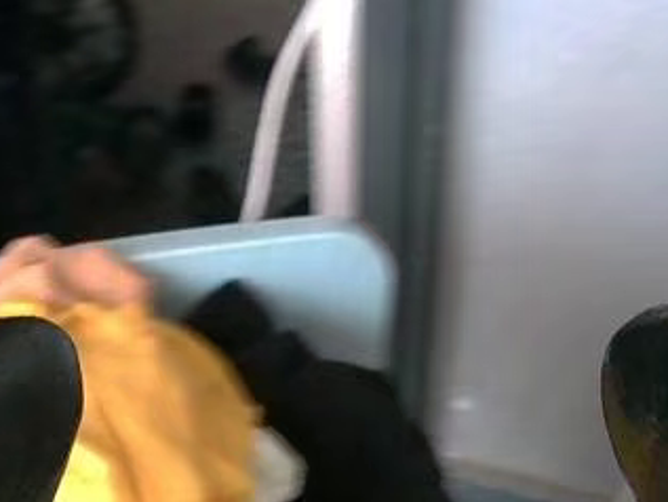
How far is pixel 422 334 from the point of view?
0.95 m

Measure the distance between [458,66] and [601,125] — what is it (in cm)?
14.2

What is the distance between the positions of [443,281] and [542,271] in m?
0.11

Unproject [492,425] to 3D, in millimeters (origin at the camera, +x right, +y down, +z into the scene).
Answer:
(186, 206, 997)

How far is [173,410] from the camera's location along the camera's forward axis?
348 mm

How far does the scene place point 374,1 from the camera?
0.77 m

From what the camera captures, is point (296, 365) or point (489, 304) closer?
point (296, 365)

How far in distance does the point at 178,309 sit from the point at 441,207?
46.2 cm

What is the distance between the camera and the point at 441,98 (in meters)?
0.81

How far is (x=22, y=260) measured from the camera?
44.7cm

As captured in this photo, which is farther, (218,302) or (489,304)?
(489,304)

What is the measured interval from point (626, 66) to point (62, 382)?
2.436 ft

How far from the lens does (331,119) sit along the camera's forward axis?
3.104 ft

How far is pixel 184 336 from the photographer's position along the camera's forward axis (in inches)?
15.57

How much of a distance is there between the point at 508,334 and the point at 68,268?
0.60m

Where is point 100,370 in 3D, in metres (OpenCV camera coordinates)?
(-0.102, 0.052, 0.363)

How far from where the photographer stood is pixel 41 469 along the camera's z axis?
89 millimetres

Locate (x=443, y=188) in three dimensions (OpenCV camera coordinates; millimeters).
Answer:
(110, -62, 875)

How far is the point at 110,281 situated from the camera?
447mm

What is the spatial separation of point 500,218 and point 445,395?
0.24 meters
